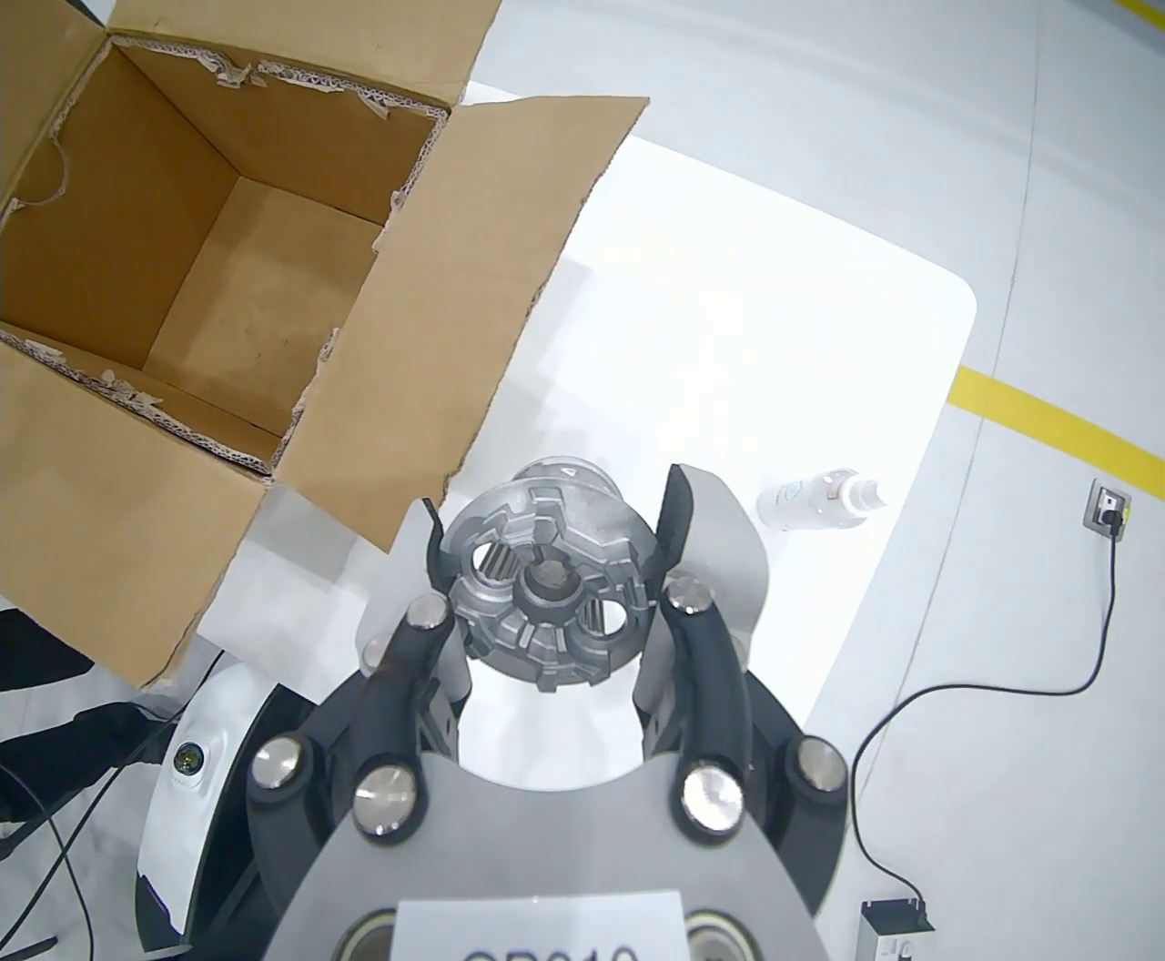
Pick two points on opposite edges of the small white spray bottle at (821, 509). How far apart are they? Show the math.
True span ≈ 3.6 cm
Edge pixels: (812, 477), (827, 529)
Apparent span = √((827 - 812)² + (529 - 477)²) = 54 px
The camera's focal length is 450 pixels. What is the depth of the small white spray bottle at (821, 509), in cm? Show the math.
Depth = focal length · true span / apparent span = 450 · 3.6 / 54 = 30.0 cm
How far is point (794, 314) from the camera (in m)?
0.38
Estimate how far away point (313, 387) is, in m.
0.24
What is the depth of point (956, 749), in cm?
84.3
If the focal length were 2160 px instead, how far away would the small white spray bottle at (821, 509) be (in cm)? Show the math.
Depth = focal length · true span / apparent span = 2160 · 3.6 / 54 = 144.0 cm
